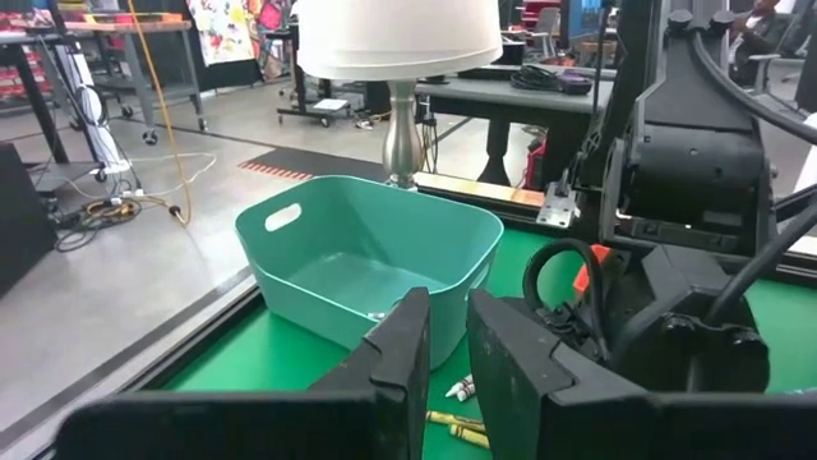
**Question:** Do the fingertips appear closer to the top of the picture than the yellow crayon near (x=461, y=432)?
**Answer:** yes

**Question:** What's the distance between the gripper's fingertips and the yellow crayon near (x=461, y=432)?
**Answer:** approx. 291 millimeters

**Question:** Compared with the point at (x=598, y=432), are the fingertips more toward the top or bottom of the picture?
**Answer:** top

